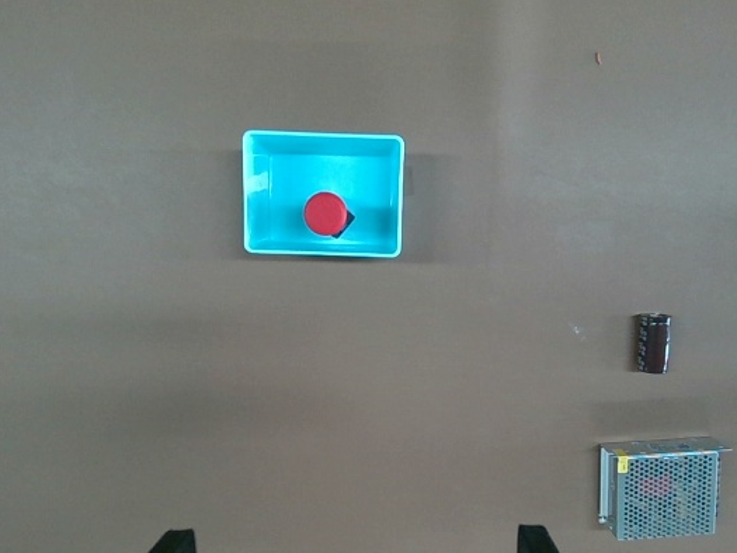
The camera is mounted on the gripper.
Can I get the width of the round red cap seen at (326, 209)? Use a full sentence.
The breadth of the round red cap seen at (326, 209) is about 3.8cm.

